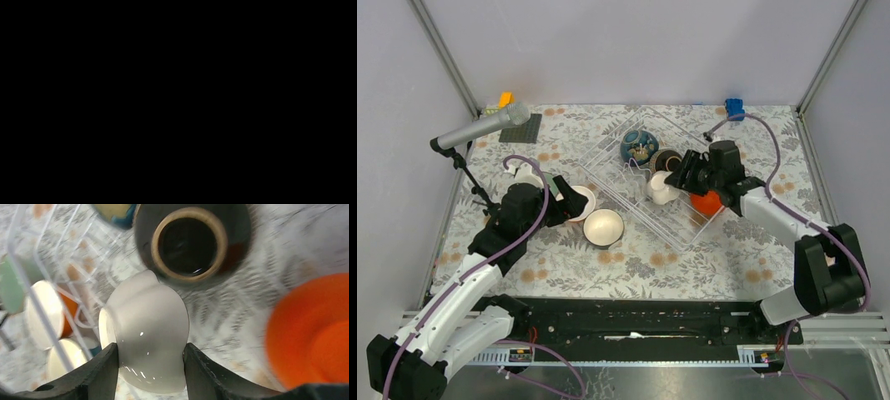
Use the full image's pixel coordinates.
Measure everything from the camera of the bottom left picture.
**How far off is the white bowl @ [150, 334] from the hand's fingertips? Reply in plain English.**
The distance from the fingertips to the white bowl @ [150, 334] is 1.6 centimeters.

